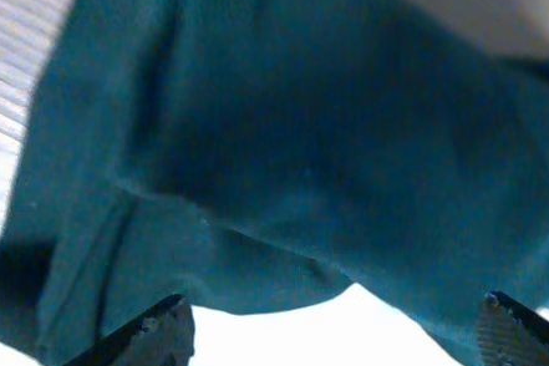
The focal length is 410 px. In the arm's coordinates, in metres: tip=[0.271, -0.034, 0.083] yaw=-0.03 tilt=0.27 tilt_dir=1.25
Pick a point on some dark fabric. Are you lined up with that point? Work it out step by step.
Dark fabric: pixel (285, 147)
Going straight down, the gripper lands at: (319, 211)
Gap right in the image ≈ -0.015 m
Gap up in the image ≈ 0.028 m
Image right, in the arm's axes = (cos(yaw), sin(yaw)) = (cos(-0.03), sin(-0.03)) = (1.000, -0.030)
Image up, in the arm's axes = (-sin(yaw), cos(yaw)) = (0.030, 1.000)
Move = gap right × image right + gap up × image up = -0.015 × (1.000, -0.030) + 0.028 × (0.030, 1.000) = (-0.014, 0.028) m
Target = tip + move = (0.271, -0.034) + (-0.014, 0.028) = (0.257, -0.006) m
Length of the move = √((-0.014)² + 0.028²) = 0.031 m
Lined up (within 0.02 m)? 0.031 ≥ 0.02, so no
